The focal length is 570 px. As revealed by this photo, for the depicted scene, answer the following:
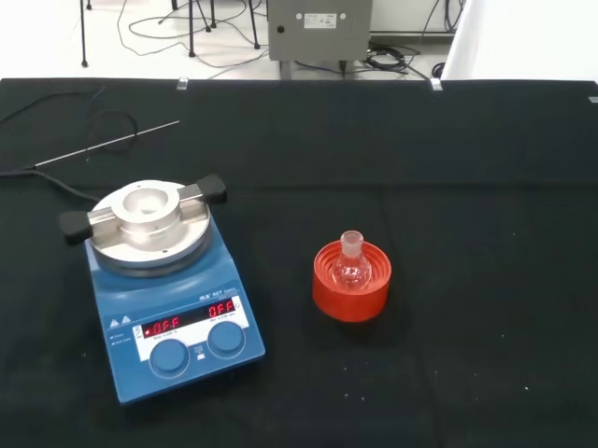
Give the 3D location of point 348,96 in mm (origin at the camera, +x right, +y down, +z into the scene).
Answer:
(91, -247, 1094)

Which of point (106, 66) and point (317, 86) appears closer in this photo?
point (317, 86)

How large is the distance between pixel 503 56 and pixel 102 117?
1.108m

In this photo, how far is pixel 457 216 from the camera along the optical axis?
847mm

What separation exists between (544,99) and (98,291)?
2.943 ft

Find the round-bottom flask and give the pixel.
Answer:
(352, 265)

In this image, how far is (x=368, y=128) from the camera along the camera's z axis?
101.7cm

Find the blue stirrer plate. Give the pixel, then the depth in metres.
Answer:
(166, 302), 0.642 metres

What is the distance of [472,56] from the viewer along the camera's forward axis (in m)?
1.654

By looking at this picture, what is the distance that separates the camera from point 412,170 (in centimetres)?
92.7

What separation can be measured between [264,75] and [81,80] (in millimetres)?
1600

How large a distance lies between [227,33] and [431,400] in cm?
263.6

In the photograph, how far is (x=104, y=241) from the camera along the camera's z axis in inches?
26.02

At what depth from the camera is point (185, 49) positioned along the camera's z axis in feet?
9.133

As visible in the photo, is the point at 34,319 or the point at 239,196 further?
the point at 239,196

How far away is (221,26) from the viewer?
9.766 ft

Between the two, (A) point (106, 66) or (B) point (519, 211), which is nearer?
(B) point (519, 211)

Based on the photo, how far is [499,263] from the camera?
77.7 cm

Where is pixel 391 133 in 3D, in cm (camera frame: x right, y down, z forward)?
(15.8, -16.3, 100.7)
